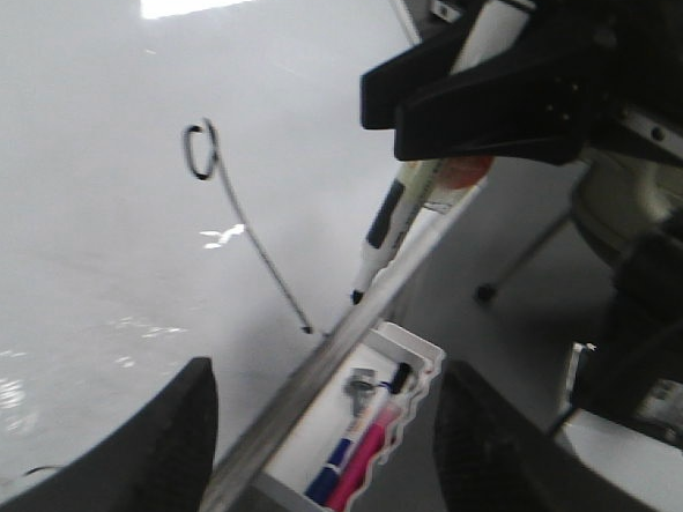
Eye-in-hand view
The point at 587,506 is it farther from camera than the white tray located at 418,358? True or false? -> False
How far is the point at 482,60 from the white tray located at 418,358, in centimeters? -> Best guess: 42.7 cm.
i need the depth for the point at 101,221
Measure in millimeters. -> Maybe 267 mm.
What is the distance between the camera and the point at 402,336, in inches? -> It's roughly 28.3 in from the lens.
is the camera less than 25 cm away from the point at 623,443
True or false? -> False
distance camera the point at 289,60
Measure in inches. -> Close to 16.2 in.
